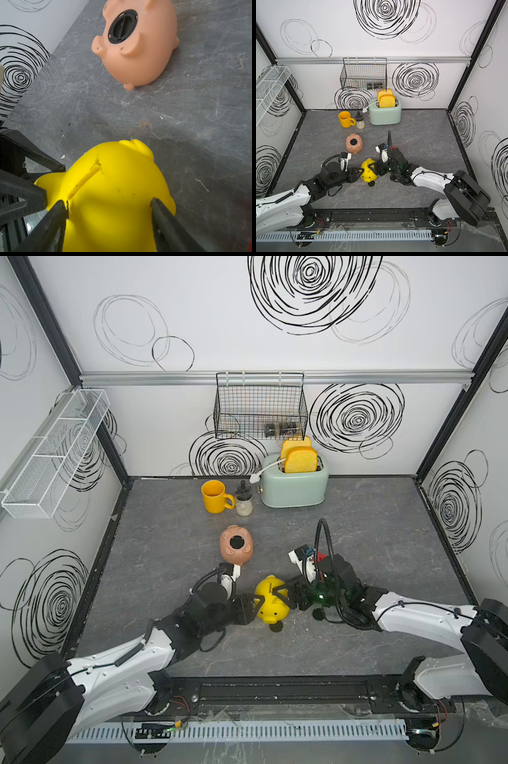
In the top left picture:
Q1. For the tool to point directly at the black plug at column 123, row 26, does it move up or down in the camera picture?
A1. Go up.

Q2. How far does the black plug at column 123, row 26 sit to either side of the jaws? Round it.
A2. My estimate is 2 centimetres right.

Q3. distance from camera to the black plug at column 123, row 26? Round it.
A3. 18 centimetres, roughly.

